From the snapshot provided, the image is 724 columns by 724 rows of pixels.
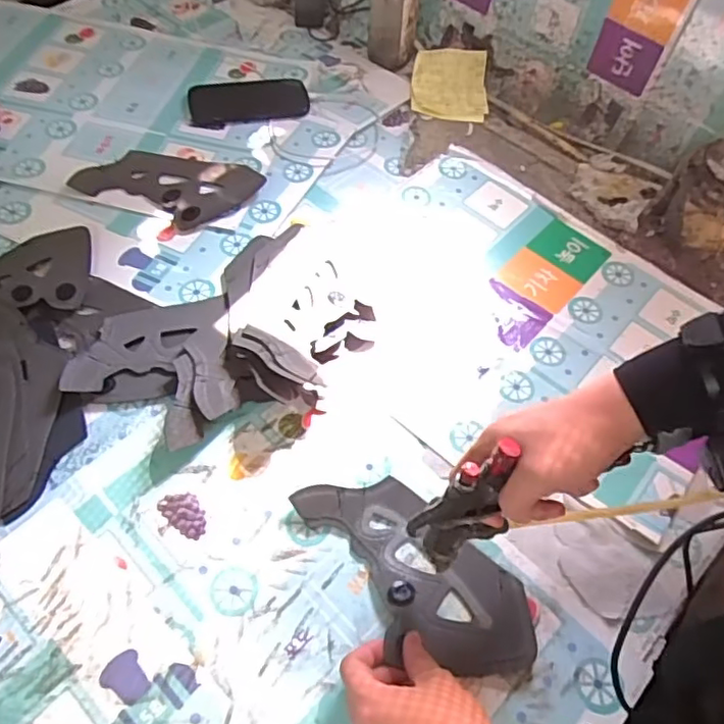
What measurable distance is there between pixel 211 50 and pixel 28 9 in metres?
0.317

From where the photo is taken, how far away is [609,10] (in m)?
0.816

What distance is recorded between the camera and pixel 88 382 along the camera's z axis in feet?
1.978

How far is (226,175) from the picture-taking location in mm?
806

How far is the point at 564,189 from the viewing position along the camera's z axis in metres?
0.857

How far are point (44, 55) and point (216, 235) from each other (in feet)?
1.603

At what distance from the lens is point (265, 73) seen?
972mm

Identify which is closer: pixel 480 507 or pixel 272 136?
pixel 480 507

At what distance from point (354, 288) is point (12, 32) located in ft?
2.541

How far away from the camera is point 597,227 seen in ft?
2.674

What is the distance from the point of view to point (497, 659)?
504 mm

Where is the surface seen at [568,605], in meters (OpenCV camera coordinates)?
(0.179, 0.211, 0.536)

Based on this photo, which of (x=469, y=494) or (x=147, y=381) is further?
(x=147, y=381)

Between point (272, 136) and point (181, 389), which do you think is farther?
point (272, 136)

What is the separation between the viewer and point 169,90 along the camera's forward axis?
92.0 centimetres

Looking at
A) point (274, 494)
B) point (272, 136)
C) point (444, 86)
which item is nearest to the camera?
point (274, 494)

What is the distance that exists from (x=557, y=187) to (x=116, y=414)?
25.33 inches

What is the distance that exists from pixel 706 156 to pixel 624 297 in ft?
0.604

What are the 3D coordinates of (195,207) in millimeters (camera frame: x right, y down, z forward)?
(-206, -191, 762)

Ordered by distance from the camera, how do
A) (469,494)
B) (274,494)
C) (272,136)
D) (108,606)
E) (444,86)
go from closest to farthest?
(469,494) → (108,606) → (274,494) → (272,136) → (444,86)

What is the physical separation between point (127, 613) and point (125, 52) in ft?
2.838

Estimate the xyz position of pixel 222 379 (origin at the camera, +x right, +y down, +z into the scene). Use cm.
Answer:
(-13.8, 1.8, 61.0)

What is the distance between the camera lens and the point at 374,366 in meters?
0.659
